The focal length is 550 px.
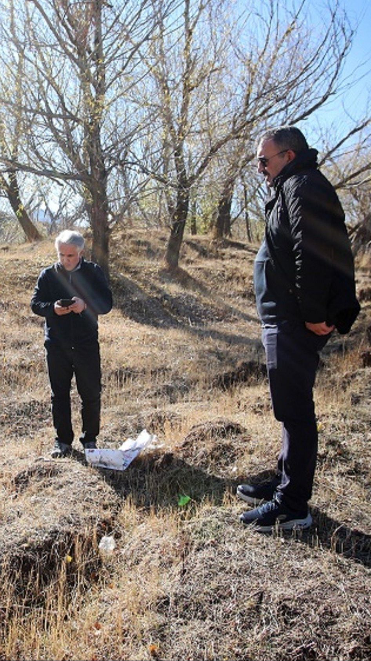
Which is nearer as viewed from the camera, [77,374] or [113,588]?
[113,588]

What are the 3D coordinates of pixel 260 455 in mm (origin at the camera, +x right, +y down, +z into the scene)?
(584, 975, 4316)

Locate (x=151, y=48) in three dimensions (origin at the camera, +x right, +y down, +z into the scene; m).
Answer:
(-0.71, -5.95, 11.66)

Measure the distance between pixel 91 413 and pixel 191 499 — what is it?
52.3 inches

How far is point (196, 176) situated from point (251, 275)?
466 cm

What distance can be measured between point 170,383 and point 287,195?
17.1ft

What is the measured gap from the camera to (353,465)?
405cm

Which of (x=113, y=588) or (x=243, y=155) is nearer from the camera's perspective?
(x=113, y=588)

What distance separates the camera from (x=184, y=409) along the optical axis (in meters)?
6.23

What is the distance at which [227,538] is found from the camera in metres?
3.09

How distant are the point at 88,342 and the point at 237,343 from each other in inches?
277

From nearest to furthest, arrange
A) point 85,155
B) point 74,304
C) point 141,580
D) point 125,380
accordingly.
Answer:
1. point 141,580
2. point 74,304
3. point 125,380
4. point 85,155

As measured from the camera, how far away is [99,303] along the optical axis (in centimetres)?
445

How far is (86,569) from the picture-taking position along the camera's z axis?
10.3 ft

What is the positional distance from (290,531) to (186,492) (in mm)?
967

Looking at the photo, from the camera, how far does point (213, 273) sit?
1659cm

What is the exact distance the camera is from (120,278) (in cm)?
1455

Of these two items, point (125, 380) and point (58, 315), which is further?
point (125, 380)

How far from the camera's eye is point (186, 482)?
4.09 m

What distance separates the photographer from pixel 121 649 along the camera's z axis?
2.37m

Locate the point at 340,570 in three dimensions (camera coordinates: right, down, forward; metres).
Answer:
(0.79, 1.22, 2.82)

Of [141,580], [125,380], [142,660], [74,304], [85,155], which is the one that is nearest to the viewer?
[142,660]

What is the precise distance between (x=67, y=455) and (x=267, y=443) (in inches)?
65.4
